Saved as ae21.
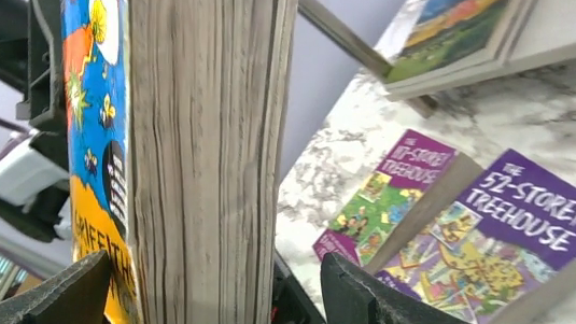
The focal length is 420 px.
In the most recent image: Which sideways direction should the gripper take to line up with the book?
right

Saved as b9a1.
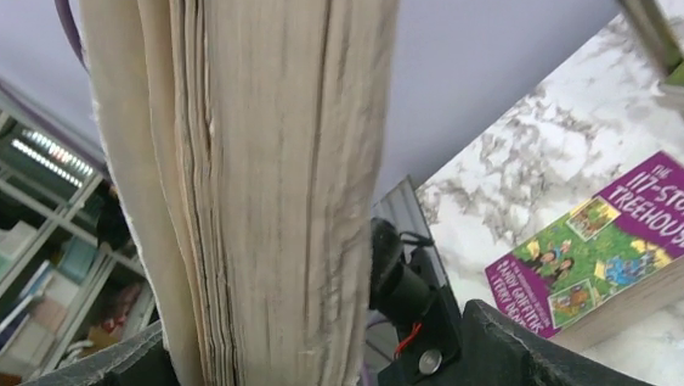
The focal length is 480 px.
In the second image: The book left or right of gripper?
right

